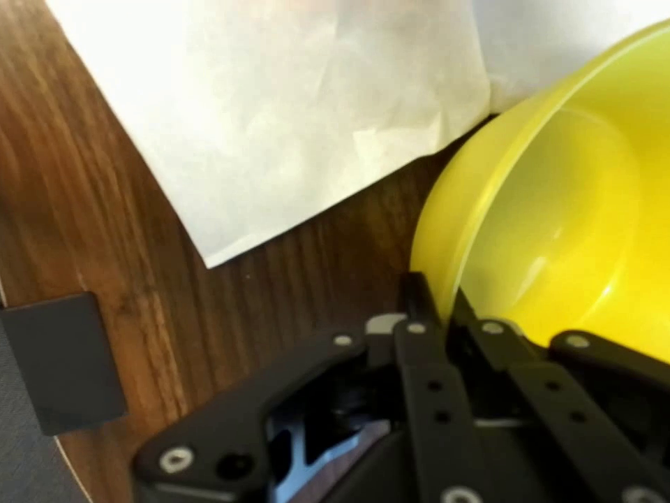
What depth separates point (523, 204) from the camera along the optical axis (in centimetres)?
21.0

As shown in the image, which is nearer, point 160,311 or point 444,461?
point 444,461

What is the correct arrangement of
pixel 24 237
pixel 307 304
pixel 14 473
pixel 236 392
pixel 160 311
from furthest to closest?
pixel 14 473 > pixel 307 304 > pixel 160 311 > pixel 24 237 > pixel 236 392

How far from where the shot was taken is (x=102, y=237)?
0.534 ft

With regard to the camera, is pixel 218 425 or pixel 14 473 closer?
pixel 218 425

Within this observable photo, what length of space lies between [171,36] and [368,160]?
75mm

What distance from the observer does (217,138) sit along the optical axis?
165 millimetres

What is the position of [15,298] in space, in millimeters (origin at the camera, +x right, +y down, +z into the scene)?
(-100, 15, 160)

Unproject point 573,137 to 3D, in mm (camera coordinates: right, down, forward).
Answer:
(95, -46, 206)

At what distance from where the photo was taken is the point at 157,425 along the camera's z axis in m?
0.192

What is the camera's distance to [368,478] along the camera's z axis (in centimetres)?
8.3

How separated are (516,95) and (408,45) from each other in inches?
1.96

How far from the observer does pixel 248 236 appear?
18.0cm

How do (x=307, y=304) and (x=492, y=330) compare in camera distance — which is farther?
(x=307, y=304)

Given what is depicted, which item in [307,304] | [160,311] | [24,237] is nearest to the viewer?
[24,237]

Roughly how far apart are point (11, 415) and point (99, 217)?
0.834 m

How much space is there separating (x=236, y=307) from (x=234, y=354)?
2.0cm

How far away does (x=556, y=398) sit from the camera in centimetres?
9.4

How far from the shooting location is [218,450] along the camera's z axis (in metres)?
0.086

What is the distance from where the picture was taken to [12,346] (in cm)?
16.2

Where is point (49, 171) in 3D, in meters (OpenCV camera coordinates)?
(-0.085, -0.024, 0.151)

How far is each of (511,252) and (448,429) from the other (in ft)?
0.483
